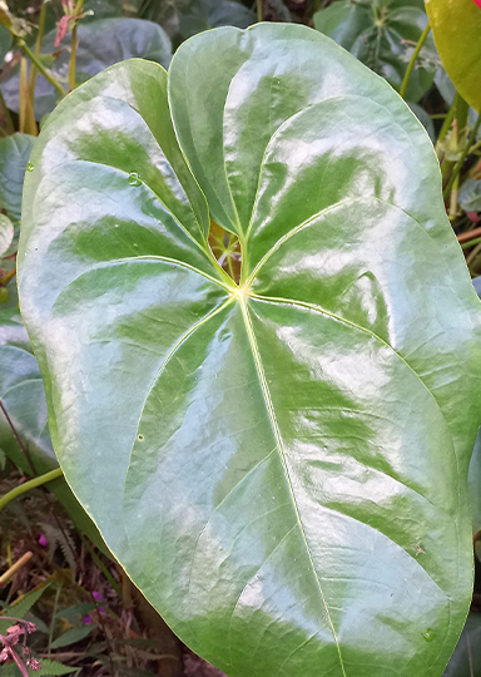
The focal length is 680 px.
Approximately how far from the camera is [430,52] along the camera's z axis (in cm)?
104

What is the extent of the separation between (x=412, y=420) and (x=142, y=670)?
0.61m

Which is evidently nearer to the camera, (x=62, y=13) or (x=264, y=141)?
(x=264, y=141)

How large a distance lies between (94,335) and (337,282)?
0.56 feet

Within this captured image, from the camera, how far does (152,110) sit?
1.69 feet

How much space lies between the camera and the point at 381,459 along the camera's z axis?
43 cm

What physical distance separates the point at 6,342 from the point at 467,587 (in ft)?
1.76

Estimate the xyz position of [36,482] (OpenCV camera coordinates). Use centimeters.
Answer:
(-20, 14, 67)

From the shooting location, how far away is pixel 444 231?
0.45m

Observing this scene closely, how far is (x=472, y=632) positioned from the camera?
2.97ft

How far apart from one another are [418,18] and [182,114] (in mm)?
746

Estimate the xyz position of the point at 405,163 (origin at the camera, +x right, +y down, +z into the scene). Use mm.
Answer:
(112, -119, 462)

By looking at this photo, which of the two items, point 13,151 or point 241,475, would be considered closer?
point 241,475

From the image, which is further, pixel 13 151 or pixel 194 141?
pixel 13 151

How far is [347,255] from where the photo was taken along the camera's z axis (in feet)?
1.54

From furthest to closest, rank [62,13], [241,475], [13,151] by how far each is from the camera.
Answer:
[62,13]
[13,151]
[241,475]

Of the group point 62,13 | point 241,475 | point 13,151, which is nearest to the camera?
point 241,475

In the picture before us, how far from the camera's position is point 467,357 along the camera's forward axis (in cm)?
44

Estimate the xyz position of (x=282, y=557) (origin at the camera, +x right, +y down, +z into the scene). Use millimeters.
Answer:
(26, 137, 425)

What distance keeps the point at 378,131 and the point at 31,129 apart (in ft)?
2.49

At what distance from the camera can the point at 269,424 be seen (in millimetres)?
465

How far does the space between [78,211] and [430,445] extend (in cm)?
29

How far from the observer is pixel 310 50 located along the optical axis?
496mm
